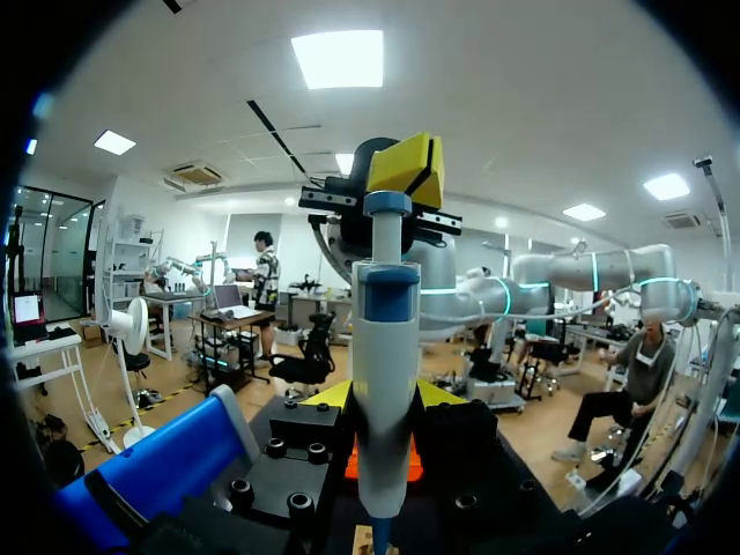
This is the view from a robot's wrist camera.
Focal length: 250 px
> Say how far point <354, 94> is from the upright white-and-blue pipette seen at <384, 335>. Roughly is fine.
About 7 feet apart.
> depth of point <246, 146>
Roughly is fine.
Its depth is about 7 feet.
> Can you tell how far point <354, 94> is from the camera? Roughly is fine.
The camera is 5 feet from point <354, 94>.
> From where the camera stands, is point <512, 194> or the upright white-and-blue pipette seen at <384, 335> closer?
Pretty sure it's the upright white-and-blue pipette seen at <384, 335>.
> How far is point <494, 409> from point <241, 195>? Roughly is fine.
Roughly 16 feet in a straight line.
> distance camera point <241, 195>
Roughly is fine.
12 feet, roughly.
